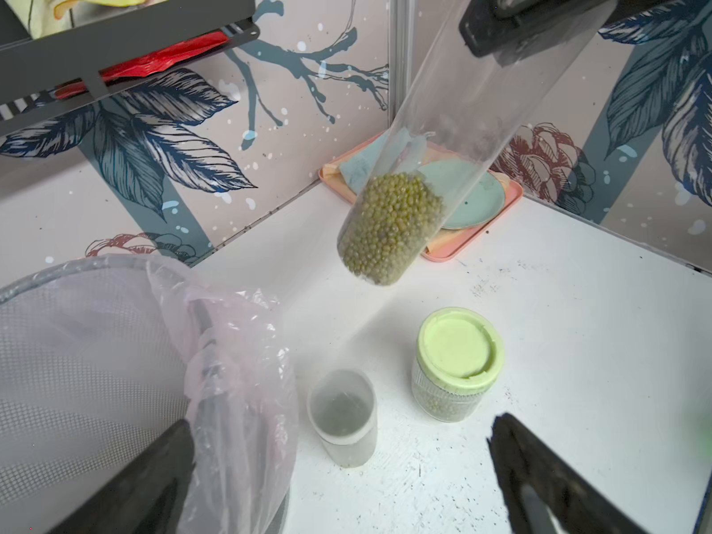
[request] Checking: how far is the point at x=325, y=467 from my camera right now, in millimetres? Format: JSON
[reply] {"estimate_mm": 362}
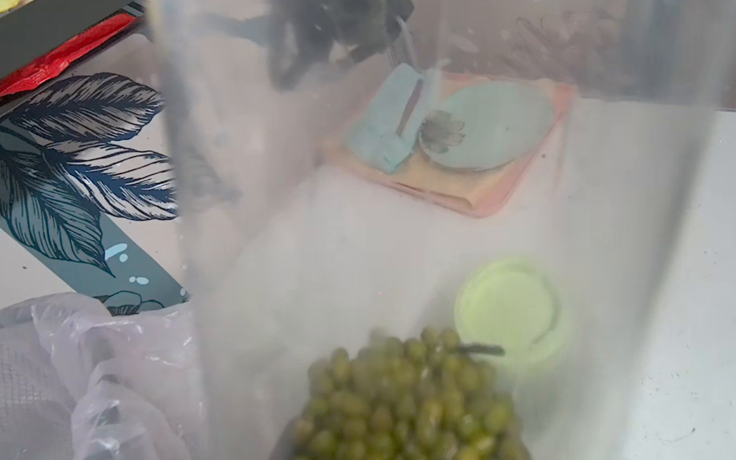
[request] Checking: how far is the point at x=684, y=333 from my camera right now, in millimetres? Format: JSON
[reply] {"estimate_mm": 365}
